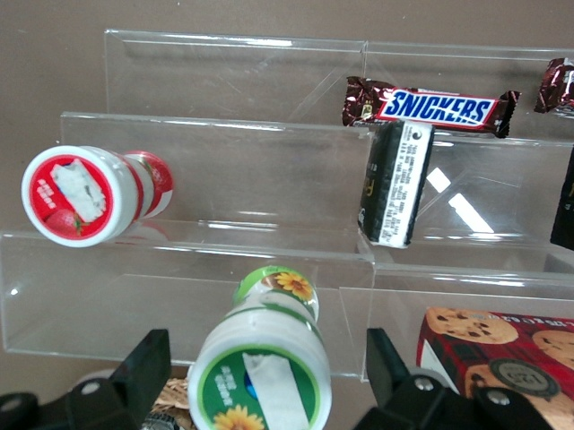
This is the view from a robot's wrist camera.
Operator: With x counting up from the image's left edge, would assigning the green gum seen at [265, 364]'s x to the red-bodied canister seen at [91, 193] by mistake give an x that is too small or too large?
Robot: too large
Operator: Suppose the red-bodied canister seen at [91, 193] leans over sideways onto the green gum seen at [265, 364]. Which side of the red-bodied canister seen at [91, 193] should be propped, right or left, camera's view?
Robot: right
